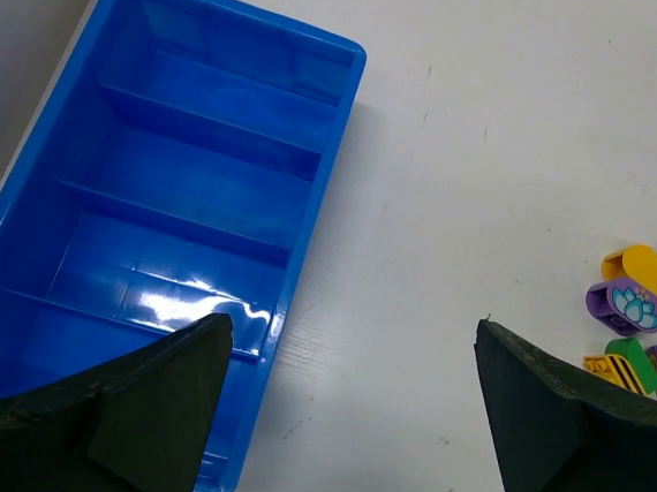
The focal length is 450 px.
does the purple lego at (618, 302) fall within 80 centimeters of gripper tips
Yep
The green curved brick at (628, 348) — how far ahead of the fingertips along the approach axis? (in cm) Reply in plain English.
The along-axis distance from the fingertips to the green curved brick at (628, 348) works out to 12.3 centimeters.
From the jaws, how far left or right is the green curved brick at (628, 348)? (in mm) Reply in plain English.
To be in line with the green curved brick at (628, 348), the fingertips should slide 234 millimeters right.
